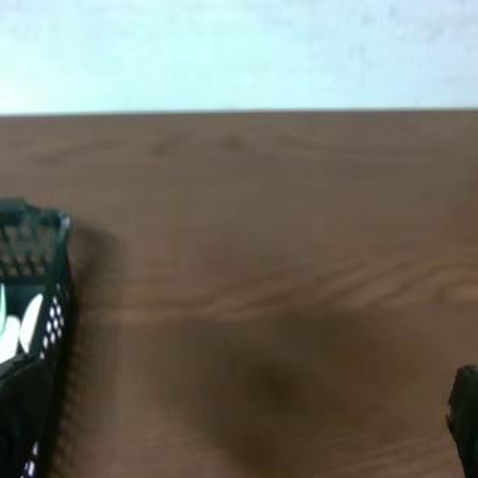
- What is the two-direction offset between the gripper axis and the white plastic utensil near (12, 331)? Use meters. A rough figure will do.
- It's 0.19 meters left and 0.14 meters down.
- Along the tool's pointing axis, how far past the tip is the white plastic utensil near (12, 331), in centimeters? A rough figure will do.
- Roughly 21 centimeters ahead of the tips.
